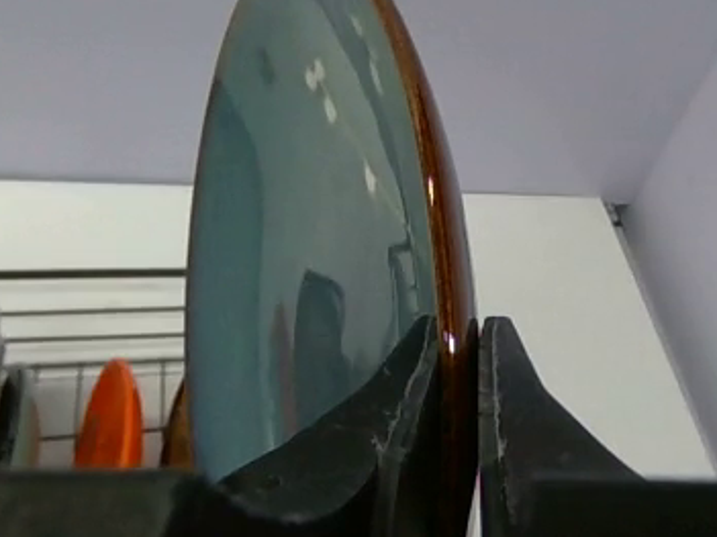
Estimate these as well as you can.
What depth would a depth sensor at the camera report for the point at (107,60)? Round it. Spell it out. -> seventy centimetres
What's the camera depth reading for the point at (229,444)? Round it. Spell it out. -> twenty-eight centimetres
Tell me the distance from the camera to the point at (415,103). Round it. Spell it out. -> fifteen centimetres
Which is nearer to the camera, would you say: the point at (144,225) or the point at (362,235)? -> the point at (362,235)
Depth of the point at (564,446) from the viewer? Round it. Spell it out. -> eight centimetres
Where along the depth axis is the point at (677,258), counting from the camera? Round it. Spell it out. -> eighty-six centimetres
